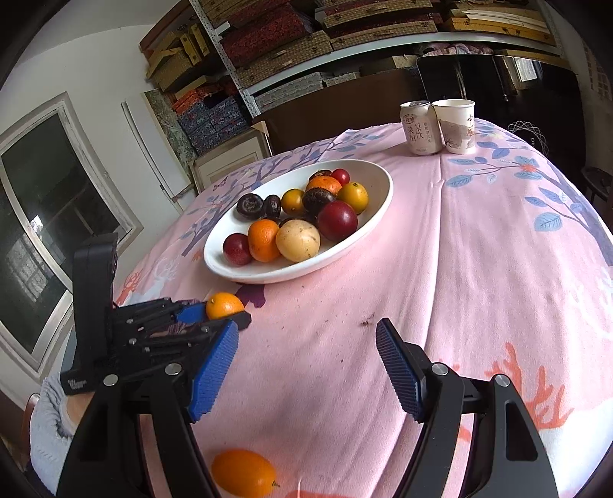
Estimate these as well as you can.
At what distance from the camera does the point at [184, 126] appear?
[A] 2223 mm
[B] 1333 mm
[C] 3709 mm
[B]

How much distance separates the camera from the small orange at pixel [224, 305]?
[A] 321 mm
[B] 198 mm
[B]

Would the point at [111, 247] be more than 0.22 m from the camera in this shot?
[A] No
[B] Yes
[A]

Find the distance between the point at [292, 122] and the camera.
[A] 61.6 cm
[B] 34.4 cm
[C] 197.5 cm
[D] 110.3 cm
[D]

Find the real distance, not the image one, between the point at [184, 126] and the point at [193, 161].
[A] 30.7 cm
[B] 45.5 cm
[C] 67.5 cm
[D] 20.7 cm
[A]

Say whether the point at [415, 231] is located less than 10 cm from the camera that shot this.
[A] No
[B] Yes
[A]

